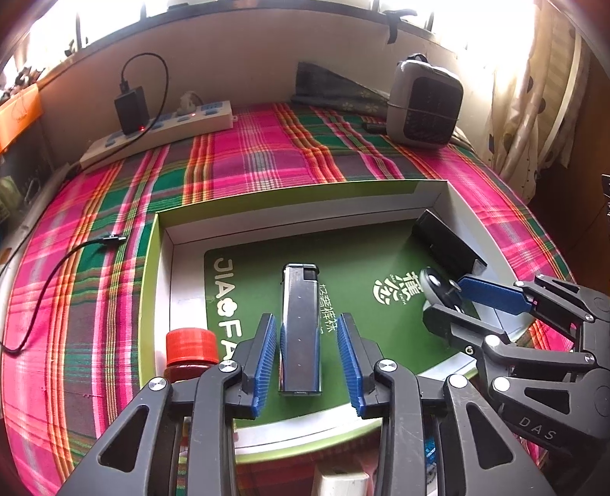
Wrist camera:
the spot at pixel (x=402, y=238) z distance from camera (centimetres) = 18.1
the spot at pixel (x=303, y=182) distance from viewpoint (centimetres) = 22.0
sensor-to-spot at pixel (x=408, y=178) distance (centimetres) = 24.9
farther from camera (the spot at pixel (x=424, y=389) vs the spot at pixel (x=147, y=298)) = spot at pixel (x=147, y=298)
